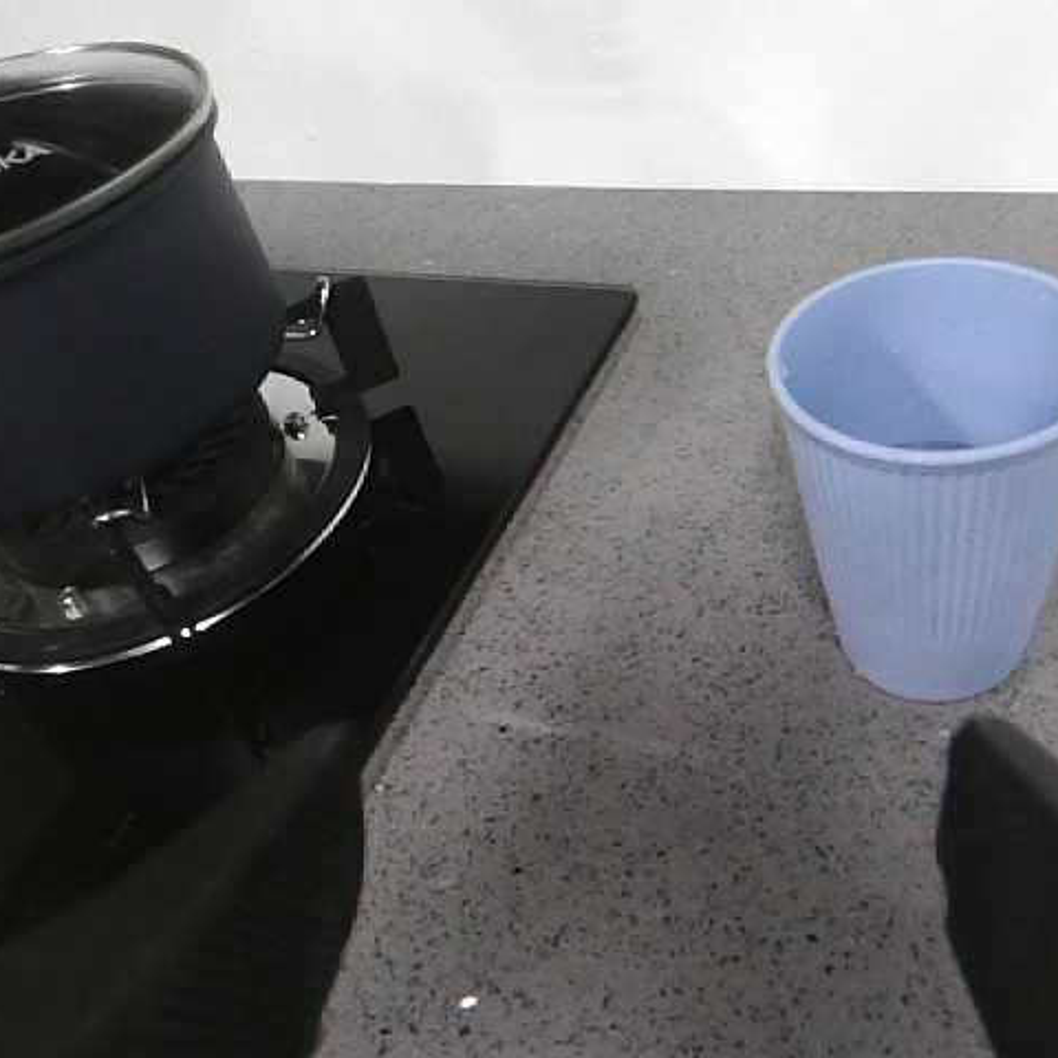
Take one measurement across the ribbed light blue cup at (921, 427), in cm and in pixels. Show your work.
True span ≈ 11.8 cm
Edge pixels: (846, 655), (978, 260)
Apparent span = √((978 − 846)² + (655 − 260)²) = 416 px
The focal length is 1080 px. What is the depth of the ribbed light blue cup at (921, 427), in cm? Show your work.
Distance = focal length × true span ÷ apparent span = 1080 × 11.8 ÷ 416 = 30.6 cm
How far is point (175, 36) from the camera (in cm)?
60.4
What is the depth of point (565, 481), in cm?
41.9
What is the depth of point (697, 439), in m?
0.43
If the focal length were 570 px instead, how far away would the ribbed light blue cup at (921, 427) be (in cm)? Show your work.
Distance = focal length × true span ÷ apparent span = 570 × 11.8 ÷ 416 = 16.2 cm
